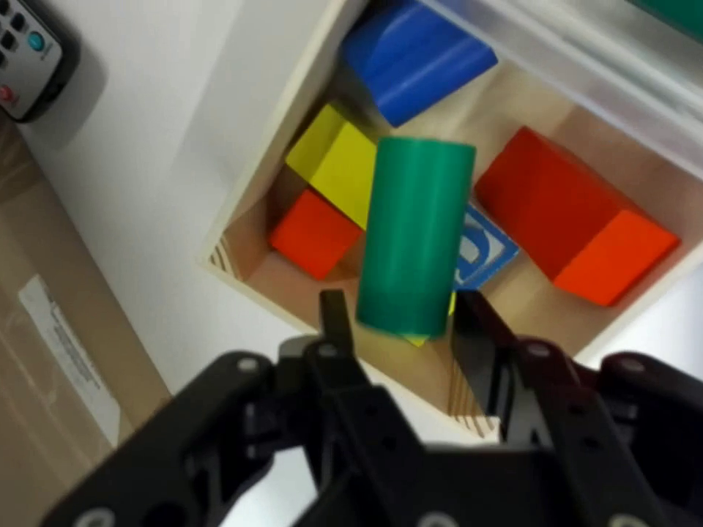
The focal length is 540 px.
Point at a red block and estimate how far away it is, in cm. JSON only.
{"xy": [593, 240], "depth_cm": 15.6}
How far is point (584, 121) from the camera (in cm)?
20.2
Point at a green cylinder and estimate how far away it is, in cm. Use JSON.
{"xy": [424, 167], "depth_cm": 15.6}
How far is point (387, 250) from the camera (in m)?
0.166
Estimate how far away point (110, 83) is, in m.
0.252
